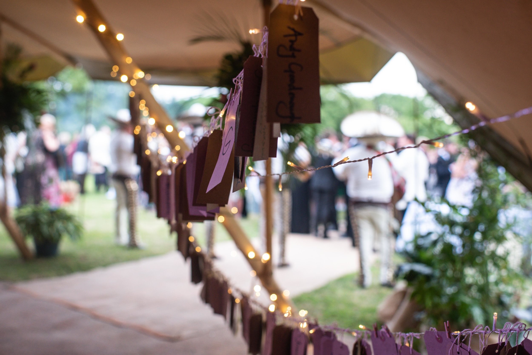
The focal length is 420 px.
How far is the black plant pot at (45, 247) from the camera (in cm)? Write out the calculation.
Endpoints: (34, 242), (58, 242)
Physical size ≈ 27.4 cm
Size in the image = 58 − 34 = 24 px
Distance from the camera = focal length × physical size ÷ size in the image = 420 × 27.4 ÷ 24 = 479.5 cm
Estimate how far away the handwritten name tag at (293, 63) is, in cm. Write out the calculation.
Endpoints: (293, 5), (293, 122)
Physical size ≈ 24.6 cm
Size in the image = 122 − 5 = 117 px
Distance from the camera = focal length × physical size ÷ size in the image = 420 × 24.6 ÷ 117 = 88.3 cm
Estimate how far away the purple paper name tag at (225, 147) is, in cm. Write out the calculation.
Endpoints: (240, 89), (214, 187)
Physical size ≈ 24.2 cm
Size in the image = √((240 − 214)² + (187 − 89)²) = 101 px
Distance from the camera = focal length × physical size ÷ size in the image = 420 × 24.2 ÷ 101 = 100.6 cm
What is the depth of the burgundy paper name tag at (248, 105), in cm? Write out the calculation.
Endpoints: (254, 56), (243, 156)
Physical size ≈ 23.1 cm
Size in the image = √((254 − 243)² + (156 − 56)²) = 101 px
Distance from the camera = focal length × physical size ÷ size in the image = 420 × 23.1 ÷ 101 = 96.1 cm
